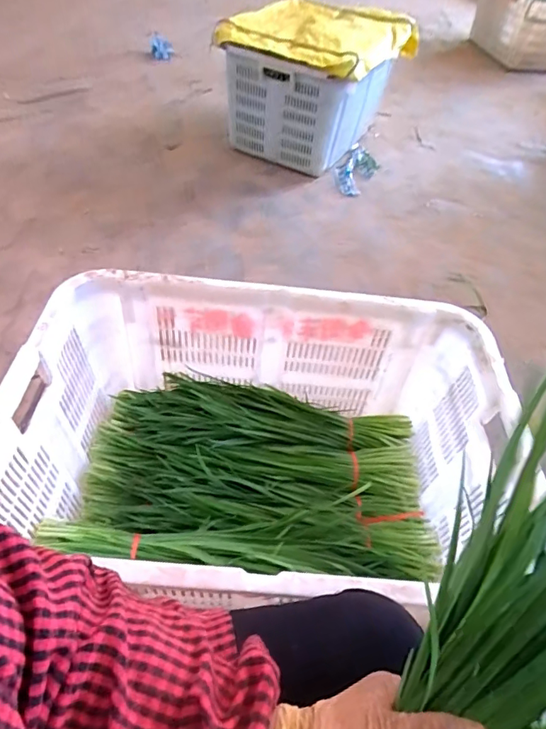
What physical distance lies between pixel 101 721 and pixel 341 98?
5.088 ft

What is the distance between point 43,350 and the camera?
2.147 ft

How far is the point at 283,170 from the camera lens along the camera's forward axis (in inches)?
63.79

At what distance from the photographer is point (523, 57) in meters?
2.193

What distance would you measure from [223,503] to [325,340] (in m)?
0.321

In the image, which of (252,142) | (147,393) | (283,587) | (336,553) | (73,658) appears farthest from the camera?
(252,142)

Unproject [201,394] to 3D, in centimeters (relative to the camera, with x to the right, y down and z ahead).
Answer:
(-13.2, 5.5, 86.6)

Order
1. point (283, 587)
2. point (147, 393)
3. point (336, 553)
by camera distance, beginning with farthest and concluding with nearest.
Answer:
point (147, 393)
point (336, 553)
point (283, 587)

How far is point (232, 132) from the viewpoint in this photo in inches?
64.83

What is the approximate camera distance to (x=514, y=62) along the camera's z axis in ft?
7.276

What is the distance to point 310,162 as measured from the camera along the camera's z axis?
1.565 metres

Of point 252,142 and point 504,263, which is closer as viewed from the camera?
point 504,263

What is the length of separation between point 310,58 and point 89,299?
3.502 ft

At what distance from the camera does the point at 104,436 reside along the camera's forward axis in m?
0.815

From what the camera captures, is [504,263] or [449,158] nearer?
[504,263]

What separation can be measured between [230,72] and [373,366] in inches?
47.11

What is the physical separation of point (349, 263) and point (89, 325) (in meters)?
0.840

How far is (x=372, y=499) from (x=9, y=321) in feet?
2.987

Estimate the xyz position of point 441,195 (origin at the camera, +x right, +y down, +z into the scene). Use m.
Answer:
(0.552, -0.553, 1.581)

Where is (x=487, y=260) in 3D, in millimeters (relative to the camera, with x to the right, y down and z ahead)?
(641, -312, 1437)

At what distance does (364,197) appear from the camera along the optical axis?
5.173 ft

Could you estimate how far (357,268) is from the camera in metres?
1.399

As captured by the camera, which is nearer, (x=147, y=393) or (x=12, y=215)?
(x=147, y=393)
